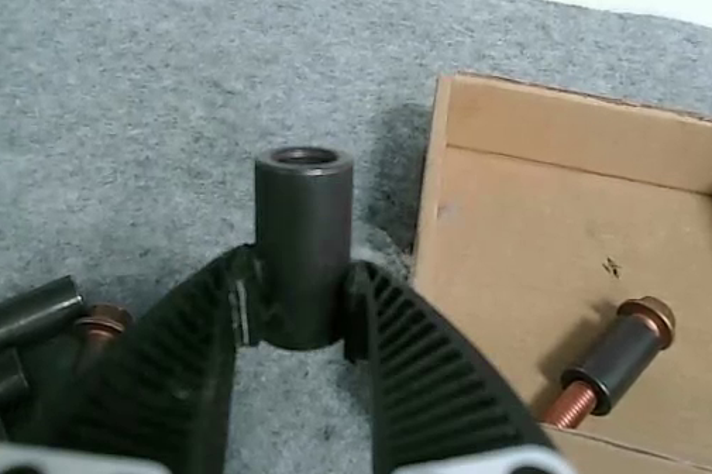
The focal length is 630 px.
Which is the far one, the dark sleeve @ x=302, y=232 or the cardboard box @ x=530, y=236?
The cardboard box.
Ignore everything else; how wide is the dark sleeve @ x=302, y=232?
Roughly 2 cm.
